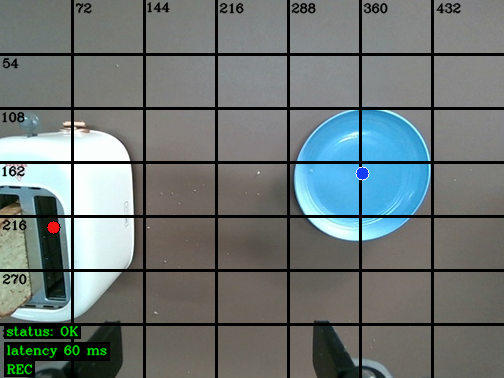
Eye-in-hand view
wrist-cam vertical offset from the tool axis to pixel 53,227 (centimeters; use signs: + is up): +1.6
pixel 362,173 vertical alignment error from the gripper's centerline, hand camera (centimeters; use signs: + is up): +7.9
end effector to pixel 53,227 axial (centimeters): 22.0
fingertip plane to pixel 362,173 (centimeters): 33.7
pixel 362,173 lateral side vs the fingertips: right
